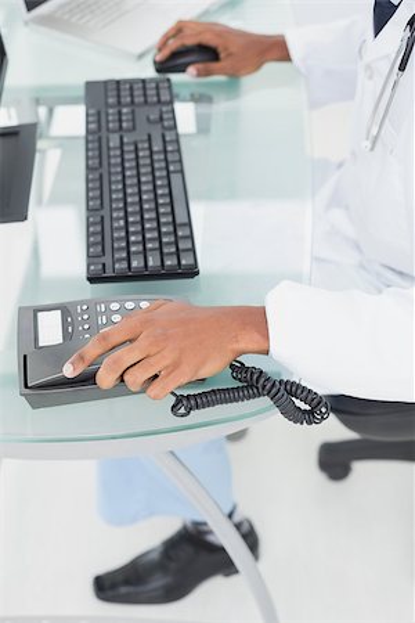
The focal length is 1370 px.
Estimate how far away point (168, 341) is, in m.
1.80
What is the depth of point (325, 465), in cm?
269.1
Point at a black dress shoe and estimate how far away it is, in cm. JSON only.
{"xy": [170, 569], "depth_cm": 252.6}
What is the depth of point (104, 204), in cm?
204.4
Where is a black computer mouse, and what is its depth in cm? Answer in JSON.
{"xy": [186, 58], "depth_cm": 230.2}
